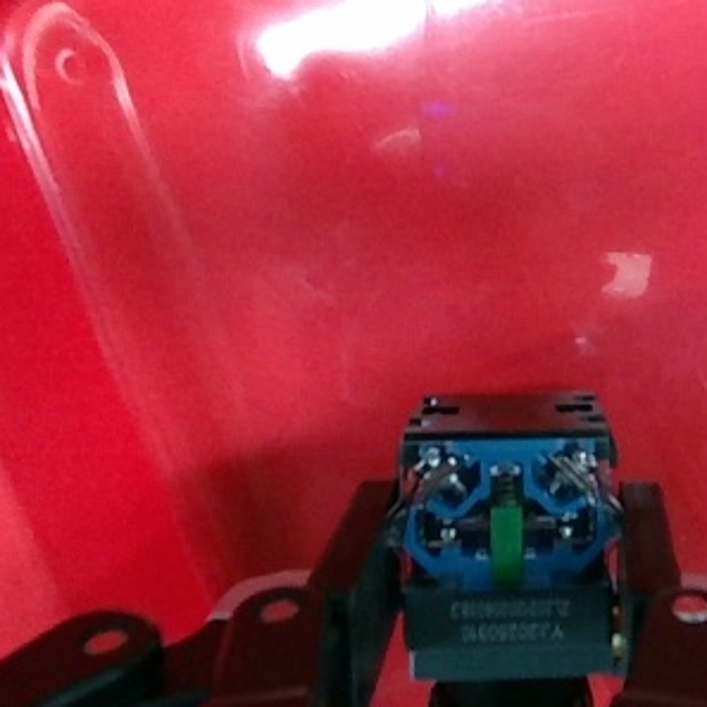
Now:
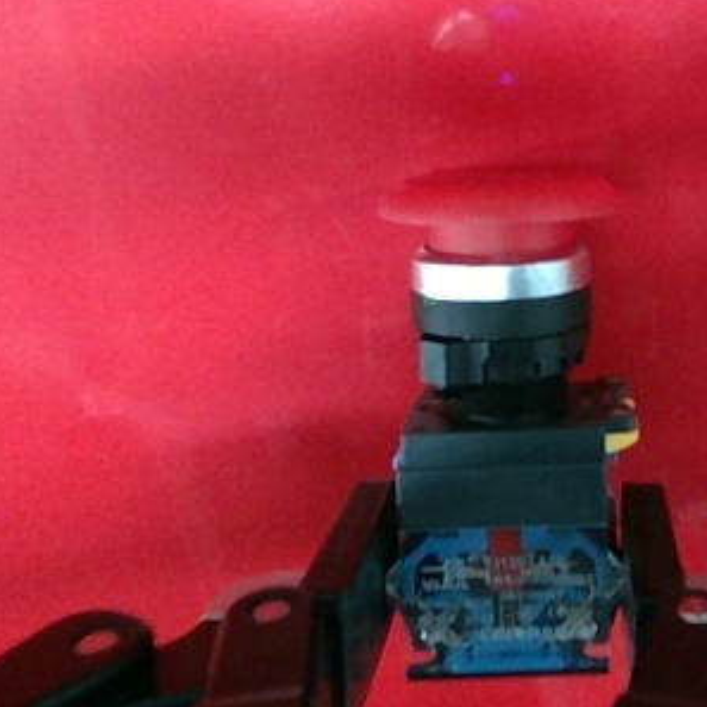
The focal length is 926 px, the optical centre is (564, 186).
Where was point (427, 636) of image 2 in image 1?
moved
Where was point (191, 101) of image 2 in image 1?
out of view
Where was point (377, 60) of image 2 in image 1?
out of view
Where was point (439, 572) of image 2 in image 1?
moved
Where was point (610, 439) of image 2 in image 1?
moved
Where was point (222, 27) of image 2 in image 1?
out of view
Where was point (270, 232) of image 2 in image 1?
out of view
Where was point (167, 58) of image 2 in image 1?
out of view
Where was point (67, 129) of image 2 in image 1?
out of view
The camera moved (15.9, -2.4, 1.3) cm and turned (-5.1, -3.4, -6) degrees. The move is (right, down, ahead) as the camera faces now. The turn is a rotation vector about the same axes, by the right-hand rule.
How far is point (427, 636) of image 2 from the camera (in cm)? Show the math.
Same point in image 1: it moved, so can't triangulate
Depth ~ 14.0 cm
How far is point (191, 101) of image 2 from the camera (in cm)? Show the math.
Same point in image 1: out of view, so can't triangulate
Depth ~ 16.2 cm
